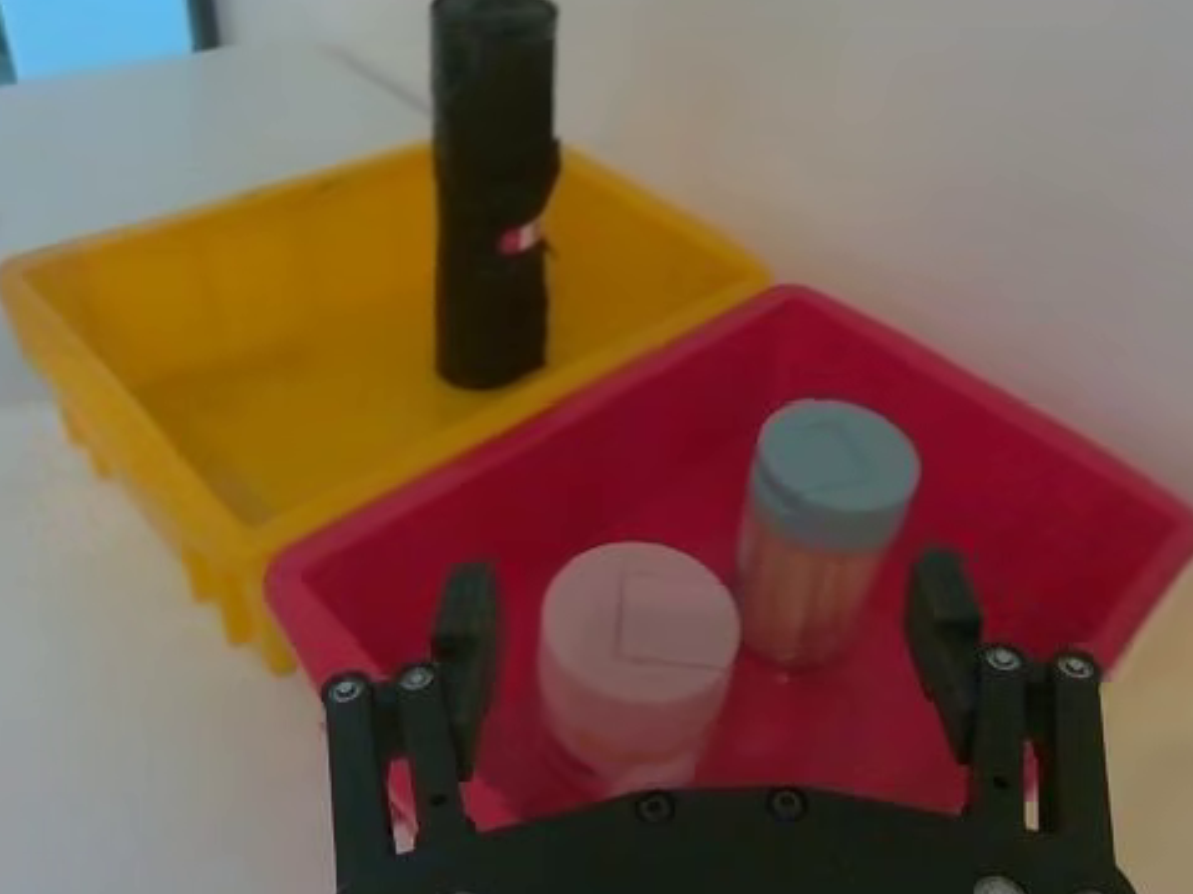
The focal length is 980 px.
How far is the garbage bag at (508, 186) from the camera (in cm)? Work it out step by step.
Actual size ≈ 4.4 cm
Edge pixels: (437, 188), (554, 186)
Size in pixels = √((554 - 437)² + (188 - 186)²) = 117 px
Distance = focal length · actual size / size in pixels = 980 · 4.4 / 117 = 36.9 cm
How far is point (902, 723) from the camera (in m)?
0.331
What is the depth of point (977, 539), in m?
0.381
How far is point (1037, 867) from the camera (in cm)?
10.3
